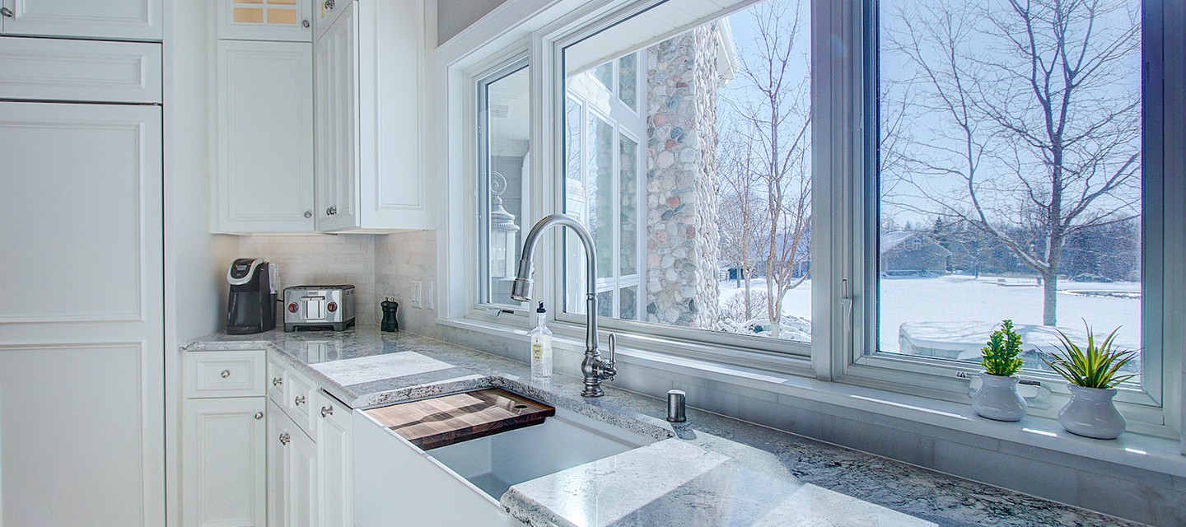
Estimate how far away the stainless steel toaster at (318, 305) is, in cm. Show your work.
Opposite edges: (283, 309), (355, 307)
True size ≈ 33.9 cm
Size in pixels = √((355 − 283)² + (309 − 307)²) = 72 px
Focal length ≈ 610 px
Depth = focal length × true size ÷ size in pixels = 610 × 33.9 ÷ 72 = 287.2 cm
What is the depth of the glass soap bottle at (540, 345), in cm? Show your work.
Opposite edges: (539, 301), (542, 379)
True size ≈ 23.1 cm
Size in pixels = √((542 − 539)² + (379 − 301)²) = 78 px
Depth = focal length × true size ÷ size in pixels = 610 × 23.1 ÷ 78 = 180.7 cm
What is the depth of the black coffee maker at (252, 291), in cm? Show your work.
Opposite edges: (252, 258), (252, 334)
True size ≈ 34.8 cm
Size in pixels = 334 − 258 = 76 px
Depth = focal length × true size ÷ size in pixels = 610 × 34.8 ÷ 76 = 279.3 cm
